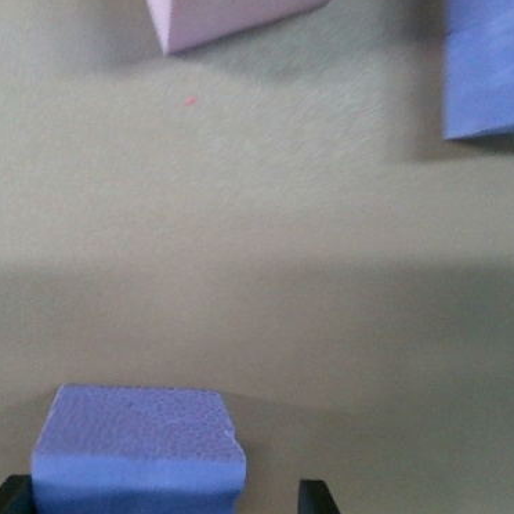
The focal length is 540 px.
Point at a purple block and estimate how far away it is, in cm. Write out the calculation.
Pixel: (138, 467)
Opposite edges: (37, 511), (232, 511)
Size in the image = 232 - 37 = 195 px
Actual size ≈ 5.3 cm
Distance from the camera = focal length · actual size / size in the image = 540 · 5.3 / 195 = 14.7 cm
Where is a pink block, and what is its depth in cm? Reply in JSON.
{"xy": [198, 8], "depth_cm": 14.1}
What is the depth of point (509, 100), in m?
0.159
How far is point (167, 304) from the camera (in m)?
0.195
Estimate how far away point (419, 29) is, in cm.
18.3
